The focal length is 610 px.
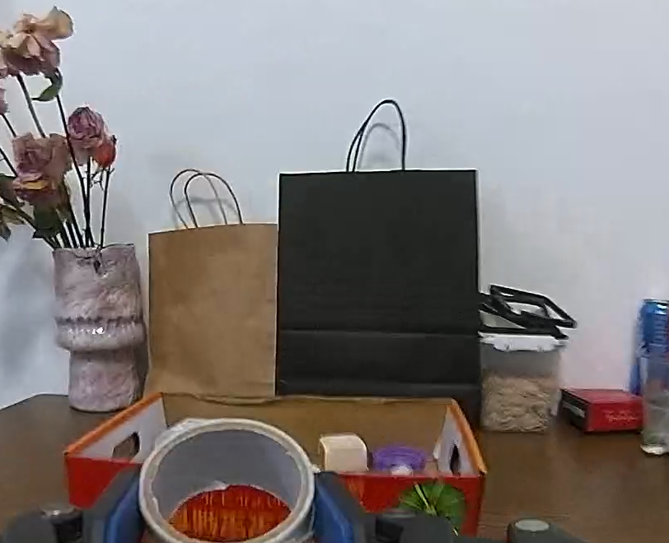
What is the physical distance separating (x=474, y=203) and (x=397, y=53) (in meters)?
0.265

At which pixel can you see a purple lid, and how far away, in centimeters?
(401, 457), 59.6 centimeters

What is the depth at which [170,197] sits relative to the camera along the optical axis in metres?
0.901

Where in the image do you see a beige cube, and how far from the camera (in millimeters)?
(343,452), 592 millimeters

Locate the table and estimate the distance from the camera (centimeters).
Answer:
[599,512], 49.0 centimeters

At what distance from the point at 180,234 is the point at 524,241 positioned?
0.487 m

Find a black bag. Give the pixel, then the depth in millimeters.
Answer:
(381,282), 752 millimeters

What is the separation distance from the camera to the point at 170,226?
90.4 centimetres

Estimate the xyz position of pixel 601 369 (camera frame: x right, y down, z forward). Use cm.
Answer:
(38.8, 13.0, 81.8)

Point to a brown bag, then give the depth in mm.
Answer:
(213, 311), 830 mm

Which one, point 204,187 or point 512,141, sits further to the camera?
point 204,187

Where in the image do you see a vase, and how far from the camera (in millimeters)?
(98, 340), 805 millimeters

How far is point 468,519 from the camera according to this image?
416 mm

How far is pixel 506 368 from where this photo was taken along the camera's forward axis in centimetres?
74.7

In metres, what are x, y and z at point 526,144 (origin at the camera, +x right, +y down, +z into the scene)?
(0.271, -0.180, 0.821)

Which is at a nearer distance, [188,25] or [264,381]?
[264,381]

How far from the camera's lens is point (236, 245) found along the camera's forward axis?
832 millimetres

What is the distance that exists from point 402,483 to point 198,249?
1.729 ft

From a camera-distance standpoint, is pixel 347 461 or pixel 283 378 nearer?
pixel 347 461

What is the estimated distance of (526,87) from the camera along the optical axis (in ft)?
2.675

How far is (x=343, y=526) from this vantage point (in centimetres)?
10.3

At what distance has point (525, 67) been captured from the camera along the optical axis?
0.815 m

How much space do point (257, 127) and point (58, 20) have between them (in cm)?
33.5
